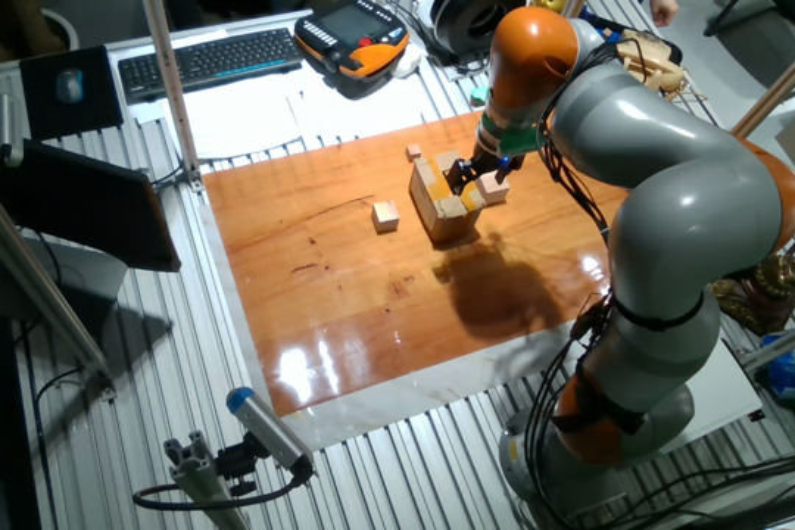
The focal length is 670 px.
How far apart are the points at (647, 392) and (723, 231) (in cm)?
27.6
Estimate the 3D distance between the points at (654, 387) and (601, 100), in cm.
37.9
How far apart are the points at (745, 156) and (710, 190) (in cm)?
7.9
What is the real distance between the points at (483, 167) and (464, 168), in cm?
4.5
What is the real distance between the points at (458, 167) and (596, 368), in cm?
47.9
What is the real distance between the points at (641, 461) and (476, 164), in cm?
58.0
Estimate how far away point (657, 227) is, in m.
0.707
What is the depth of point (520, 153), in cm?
126.6
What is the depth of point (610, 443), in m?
0.940
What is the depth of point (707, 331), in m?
0.817
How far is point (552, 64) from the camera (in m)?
0.964
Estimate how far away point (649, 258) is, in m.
0.717
